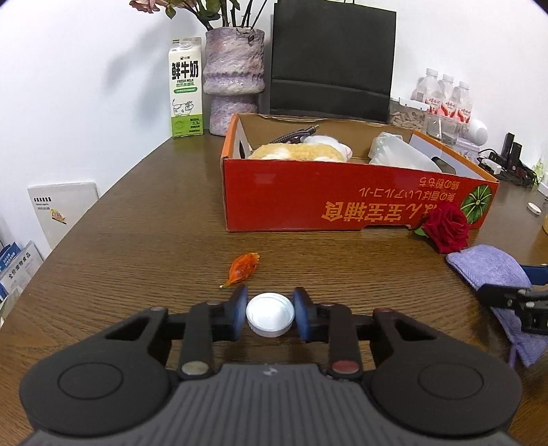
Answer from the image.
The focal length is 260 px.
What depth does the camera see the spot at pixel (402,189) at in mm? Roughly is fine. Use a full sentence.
The depth at the spot at pixel (402,189) is 221 mm.
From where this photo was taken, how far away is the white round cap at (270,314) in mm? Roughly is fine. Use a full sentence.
The white round cap at (270,314) lies at roughly 144 mm from the camera.
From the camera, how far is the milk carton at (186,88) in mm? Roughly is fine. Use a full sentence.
The distance from the camera to the milk carton at (186,88) comes out to 484 mm.
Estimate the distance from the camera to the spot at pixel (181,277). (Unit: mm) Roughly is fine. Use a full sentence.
Looking through the camera, the spot at pixel (181,277) is about 187 mm away.
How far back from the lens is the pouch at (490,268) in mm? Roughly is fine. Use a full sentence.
The camera is separated from the pouch at (490,268) by 181 mm.
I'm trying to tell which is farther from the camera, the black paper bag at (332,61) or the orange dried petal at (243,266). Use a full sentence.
Checking the black paper bag at (332,61) against the orange dried petal at (243,266), the farther from the camera turns out to be the black paper bag.
